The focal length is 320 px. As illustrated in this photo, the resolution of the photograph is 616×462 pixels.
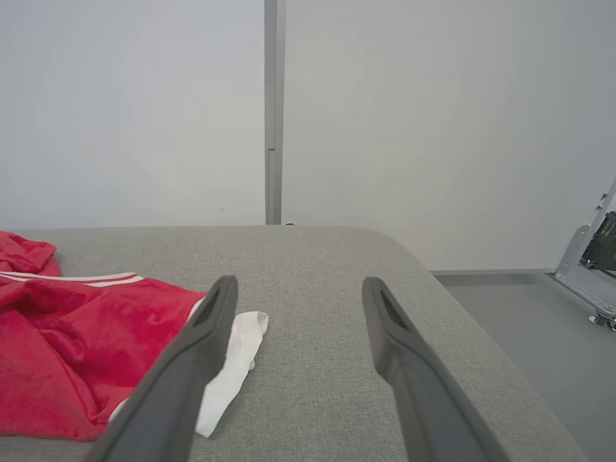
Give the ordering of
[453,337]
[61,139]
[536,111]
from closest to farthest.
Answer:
[453,337]
[61,139]
[536,111]

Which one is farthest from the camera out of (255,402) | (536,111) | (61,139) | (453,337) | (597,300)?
(597,300)

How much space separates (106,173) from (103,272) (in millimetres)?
353

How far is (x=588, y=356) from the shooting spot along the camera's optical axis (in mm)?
818

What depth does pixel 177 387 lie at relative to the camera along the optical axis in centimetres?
6.9

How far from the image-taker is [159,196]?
2.170 feet

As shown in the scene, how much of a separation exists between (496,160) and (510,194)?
0.113 meters

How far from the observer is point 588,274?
109.7 centimetres

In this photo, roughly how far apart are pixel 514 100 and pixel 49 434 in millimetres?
919

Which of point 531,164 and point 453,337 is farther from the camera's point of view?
point 531,164

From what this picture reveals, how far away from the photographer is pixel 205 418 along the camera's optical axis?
0.663 ft

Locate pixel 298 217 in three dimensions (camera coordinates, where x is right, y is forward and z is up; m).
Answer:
(-0.025, 0.768, 0.033)

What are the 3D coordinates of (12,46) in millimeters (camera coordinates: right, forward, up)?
(-502, 492, 314)

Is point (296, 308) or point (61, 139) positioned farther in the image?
point (61, 139)

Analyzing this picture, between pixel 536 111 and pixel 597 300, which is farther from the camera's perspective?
pixel 597 300

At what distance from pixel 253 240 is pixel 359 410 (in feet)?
0.928

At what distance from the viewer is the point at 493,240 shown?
35.13 inches

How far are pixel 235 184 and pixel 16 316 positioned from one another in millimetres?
486

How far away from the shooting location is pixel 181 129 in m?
0.609

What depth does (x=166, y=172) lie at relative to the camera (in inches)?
25.24

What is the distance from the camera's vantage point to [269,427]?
22.6 cm

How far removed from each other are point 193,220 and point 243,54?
0.358 meters

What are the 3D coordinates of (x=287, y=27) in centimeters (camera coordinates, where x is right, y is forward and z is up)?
(-3.9, 58.1, 37.9)
